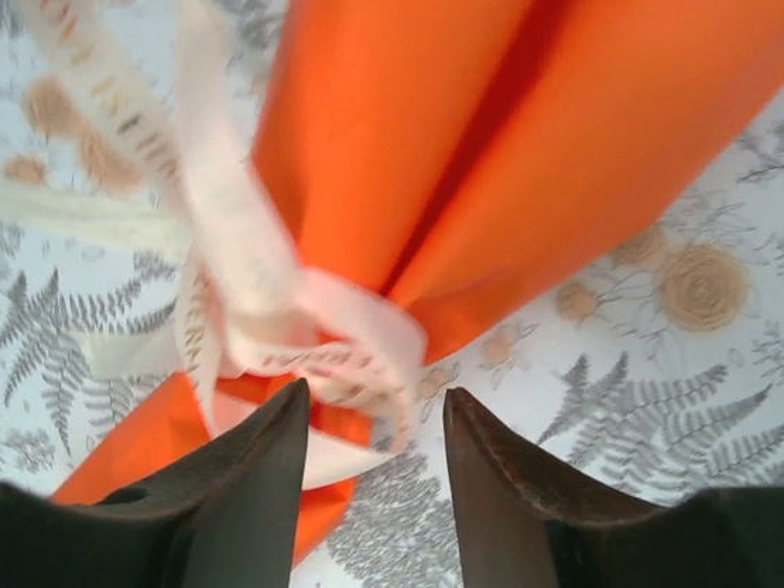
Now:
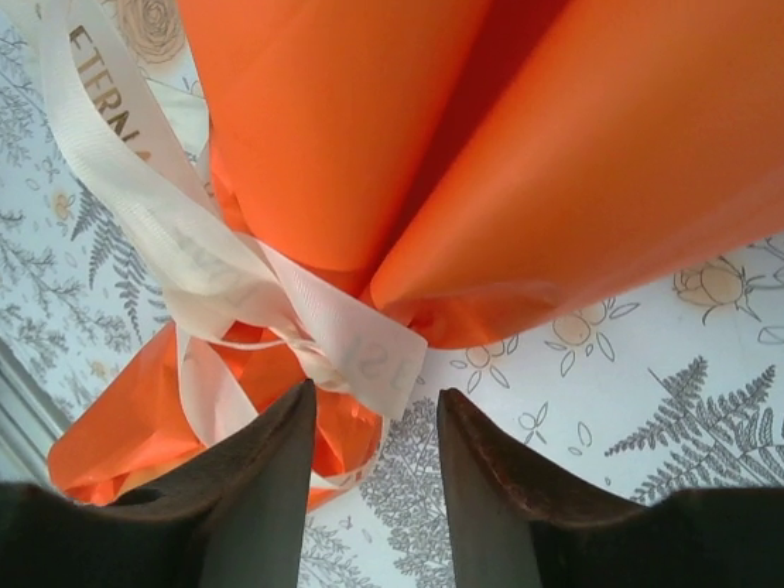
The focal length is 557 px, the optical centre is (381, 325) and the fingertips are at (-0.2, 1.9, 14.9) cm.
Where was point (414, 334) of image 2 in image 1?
[422, 336]
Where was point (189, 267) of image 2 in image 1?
[252, 287]
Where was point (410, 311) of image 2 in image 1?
[422, 316]
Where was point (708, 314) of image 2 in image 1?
[580, 324]
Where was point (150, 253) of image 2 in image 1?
[225, 272]
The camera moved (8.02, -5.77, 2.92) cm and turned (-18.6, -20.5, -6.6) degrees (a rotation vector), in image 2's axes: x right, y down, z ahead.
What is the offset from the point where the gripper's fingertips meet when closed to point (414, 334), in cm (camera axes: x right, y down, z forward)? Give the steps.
In image 1: (422, 336)
Lens distortion: small
Without the rotation = (422, 336) rotated by (18.6, 20.5, 6.6) degrees = (656, 158)
Shift in x = 656 - 414 = 242 px
Pixels from centre = 656 - 381 = 275 px
Depth = (focal length * move right - pixels from centre * move ahead) / shift = (557 * 8.02 - 275 * 2.92) / 242 = (4467.14 - 803) / 242 = 3664.14 / 242 = 15.1 cm
Right of the camera = (x - centre x) * depth / focal length = (414 - 381) * 15.1 / 557 = 0.9 cm
Down from the camera = (y - centre y) * depth / focal length = (334 - 325) * 15.1 / 557 = 0.2 cm
From the fingertips = (right, down, depth) - fingertips = (0.9, 0.2, 15.1) - (-0.2, 1.9, 14.9) = (1.1, -1.7, 0.2) cm
Is that point where the fingertips would close? maybe
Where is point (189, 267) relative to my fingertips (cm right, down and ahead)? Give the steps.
In image 1: (252, 287)
Lens distortion: small
Without the rotation = (252, 287) rotated by (18.6, 20.5, 6.6) degrees = (470, 91)
Shift in x = 470 - 189 = 281 px
Pixels from centre = 470 - 381 = 89 px
Depth = (focal length * move right - pixels from centre * move ahead) / shift = (557 * 8.02 - 89 * 2.92) / 281 = (4467.14 - 259.88) / 281 = 4207.26 / 281 = 15.0 cm
Right of the camera = (x - centre x) * depth / focal length = (189 - 381) * 15.0 / 557 = -5.2 cm
Down from the camera = (y - centre y) * depth / focal length = (267 - 325) * 15.0 / 557 = -1.6 cm
From the fingertips = (right, down, depth) - fingertips = (-5.2, -1.6, 15.0) - (-0.2, 1.9, 14.9) = (-5.0, -3.5, 0.1) cm
Is that point where the fingertips would close? no
